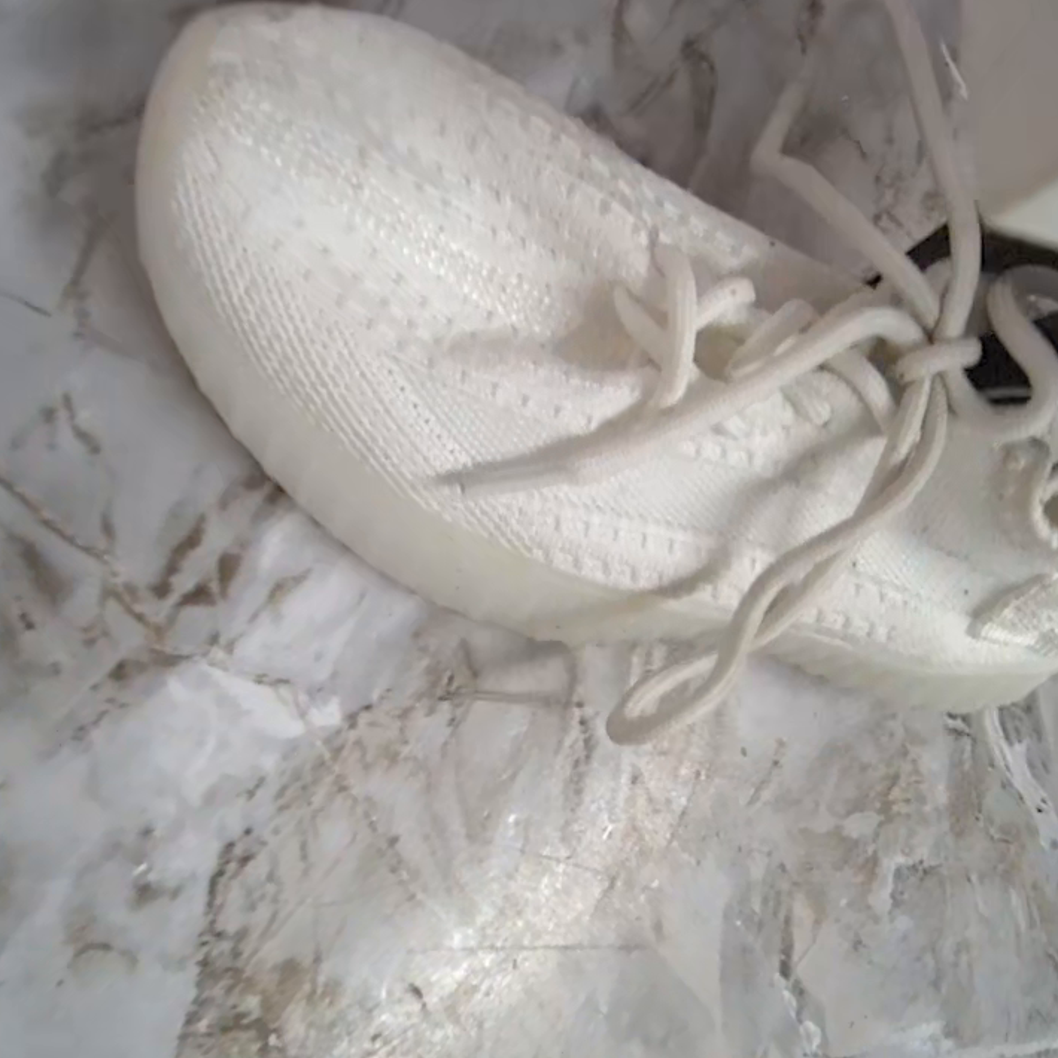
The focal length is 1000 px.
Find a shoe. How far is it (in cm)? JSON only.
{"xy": [637, 432], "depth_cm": 18.2}
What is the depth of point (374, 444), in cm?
17.4
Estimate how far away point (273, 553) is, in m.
0.20
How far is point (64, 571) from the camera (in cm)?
17.8
